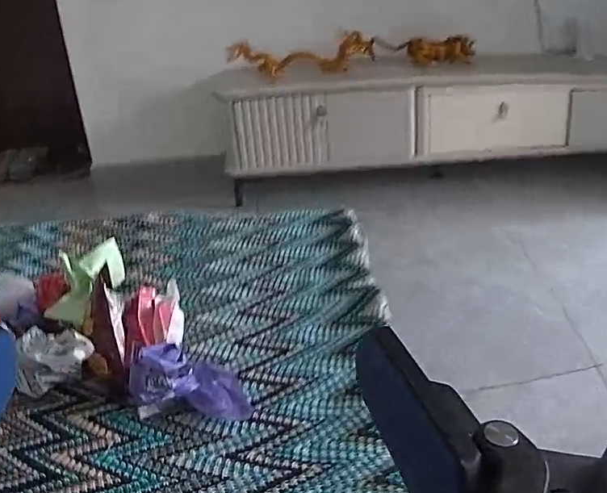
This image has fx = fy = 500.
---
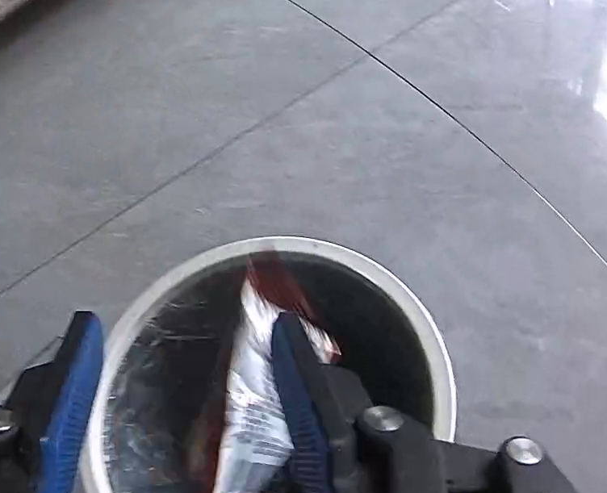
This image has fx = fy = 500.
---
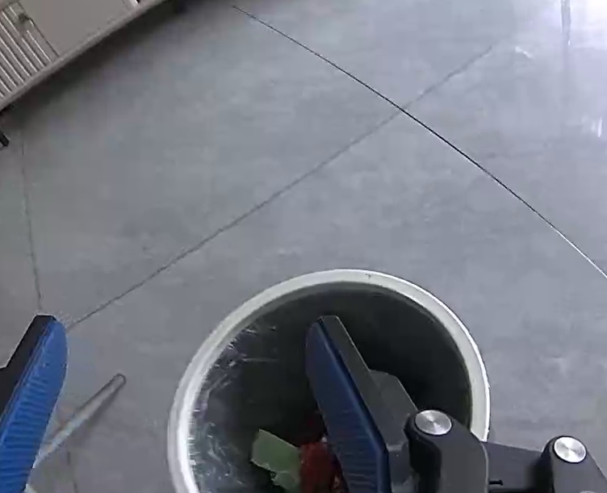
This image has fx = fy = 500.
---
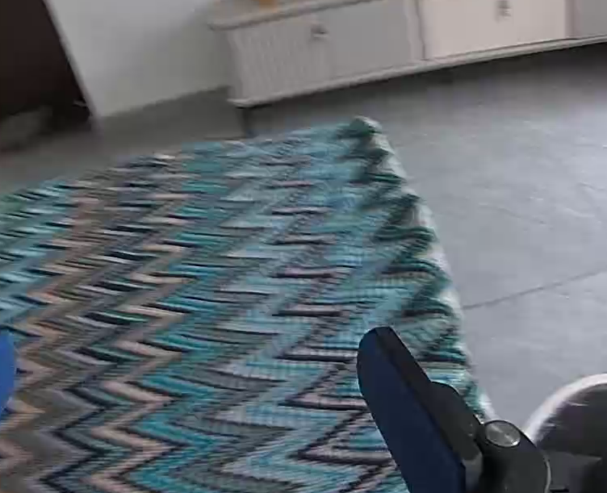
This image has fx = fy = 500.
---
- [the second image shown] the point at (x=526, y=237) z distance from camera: 59 centimetres
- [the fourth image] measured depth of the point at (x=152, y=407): 32 centimetres
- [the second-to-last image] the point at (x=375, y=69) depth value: 100 centimetres
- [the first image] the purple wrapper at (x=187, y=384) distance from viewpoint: 35 centimetres
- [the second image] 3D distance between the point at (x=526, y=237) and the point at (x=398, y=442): 58 centimetres
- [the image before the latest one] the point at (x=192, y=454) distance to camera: 38 centimetres
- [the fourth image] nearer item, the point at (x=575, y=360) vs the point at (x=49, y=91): the point at (x=575, y=360)
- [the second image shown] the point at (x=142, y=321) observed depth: 35 centimetres
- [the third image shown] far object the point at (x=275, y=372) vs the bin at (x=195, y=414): the point at (x=275, y=372)
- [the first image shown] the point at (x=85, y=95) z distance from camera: 174 centimetres
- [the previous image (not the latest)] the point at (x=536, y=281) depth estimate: 64 centimetres
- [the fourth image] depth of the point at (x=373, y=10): 138 centimetres
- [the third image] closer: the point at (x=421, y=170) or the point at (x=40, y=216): the point at (x=421, y=170)
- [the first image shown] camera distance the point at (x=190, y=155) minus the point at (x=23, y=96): -37 centimetres
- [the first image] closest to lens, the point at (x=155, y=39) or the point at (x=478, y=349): the point at (x=478, y=349)
